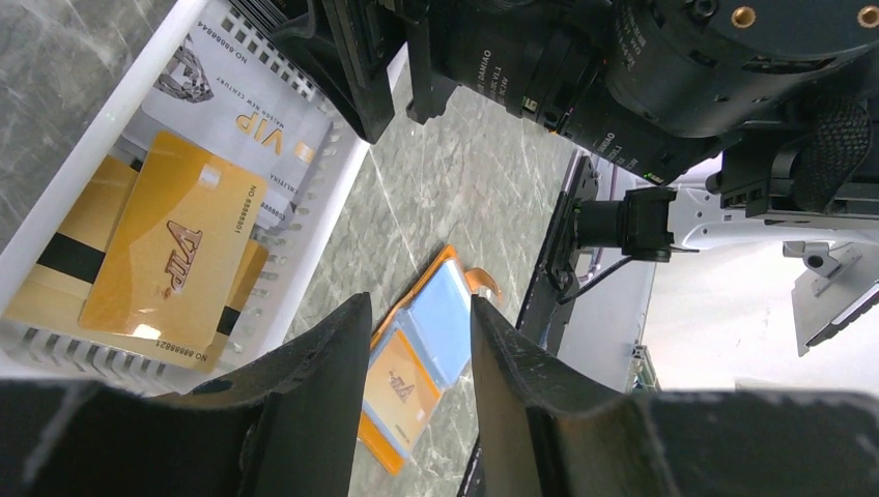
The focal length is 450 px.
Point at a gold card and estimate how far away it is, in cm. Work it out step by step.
Pixel: (163, 284)
Edge pixels: (142, 337), (216, 156)
Size in pixels = sqrt((216 - 142)**2 + (337 - 156)**2) = 196 px
Real size ~ 8.5 cm
Depth = focal length * real size / size in pixels = 450 * 8.5 / 196 = 19.5 cm
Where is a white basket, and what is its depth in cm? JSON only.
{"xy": [40, 352], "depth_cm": 17.5}
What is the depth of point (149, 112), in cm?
18.3
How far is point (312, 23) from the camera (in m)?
0.165
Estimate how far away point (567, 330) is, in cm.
62.2
